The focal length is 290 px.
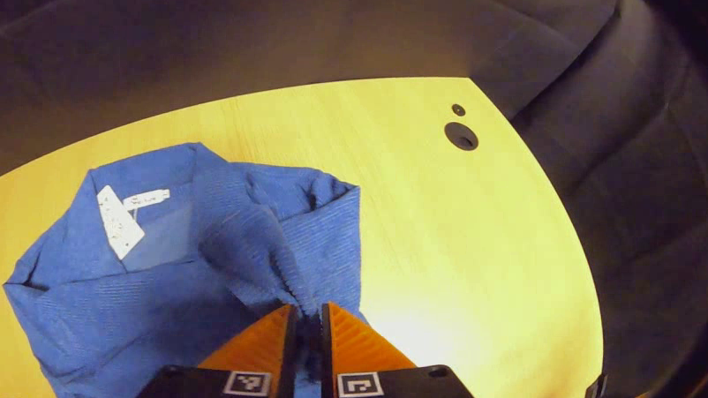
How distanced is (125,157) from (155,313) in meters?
0.21

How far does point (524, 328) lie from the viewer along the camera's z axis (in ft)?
0.88

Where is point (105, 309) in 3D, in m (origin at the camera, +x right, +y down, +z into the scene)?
(-0.209, 0.107, 0.154)

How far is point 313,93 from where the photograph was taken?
1.131ft

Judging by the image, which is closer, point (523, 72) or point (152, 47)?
point (152, 47)

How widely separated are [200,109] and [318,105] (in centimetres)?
14.7

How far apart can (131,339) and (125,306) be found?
0.03m

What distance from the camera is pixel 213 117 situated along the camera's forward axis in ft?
0.96

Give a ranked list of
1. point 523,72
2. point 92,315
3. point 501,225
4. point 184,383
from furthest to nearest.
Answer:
point 523,72, point 501,225, point 92,315, point 184,383

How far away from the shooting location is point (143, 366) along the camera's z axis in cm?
13.7

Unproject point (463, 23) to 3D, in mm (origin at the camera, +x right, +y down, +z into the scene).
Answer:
(147, -247, 270)

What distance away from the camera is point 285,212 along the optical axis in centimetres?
24.4

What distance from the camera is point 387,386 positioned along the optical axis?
0.222ft

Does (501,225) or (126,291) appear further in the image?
(501,225)

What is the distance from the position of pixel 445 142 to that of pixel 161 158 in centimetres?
34.4

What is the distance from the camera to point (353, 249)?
237mm

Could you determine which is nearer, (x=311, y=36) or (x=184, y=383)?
(x=184, y=383)

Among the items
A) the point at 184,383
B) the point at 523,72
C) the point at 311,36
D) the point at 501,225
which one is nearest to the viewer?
the point at 184,383

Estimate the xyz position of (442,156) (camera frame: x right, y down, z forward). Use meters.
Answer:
(0.116, -0.062, 0.351)

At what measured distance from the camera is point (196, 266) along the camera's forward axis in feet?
0.66

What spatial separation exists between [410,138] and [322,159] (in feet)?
0.41

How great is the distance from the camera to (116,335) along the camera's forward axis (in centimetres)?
14.7

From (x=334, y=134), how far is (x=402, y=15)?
0.586 ft
